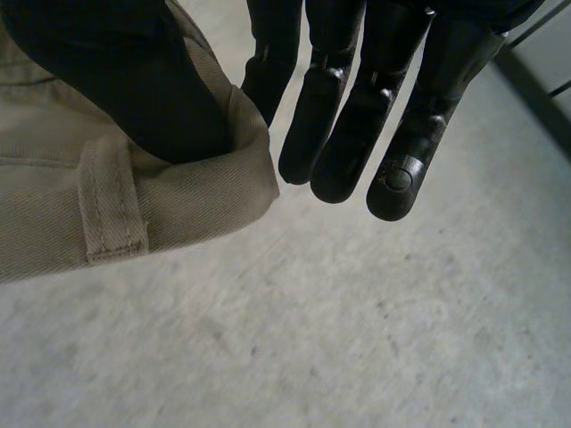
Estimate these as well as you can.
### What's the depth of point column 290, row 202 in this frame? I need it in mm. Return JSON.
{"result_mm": 661}

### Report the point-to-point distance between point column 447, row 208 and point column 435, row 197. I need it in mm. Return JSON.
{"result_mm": 40}

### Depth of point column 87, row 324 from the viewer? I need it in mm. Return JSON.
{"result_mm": 477}

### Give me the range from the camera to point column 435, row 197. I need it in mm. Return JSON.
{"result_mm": 846}

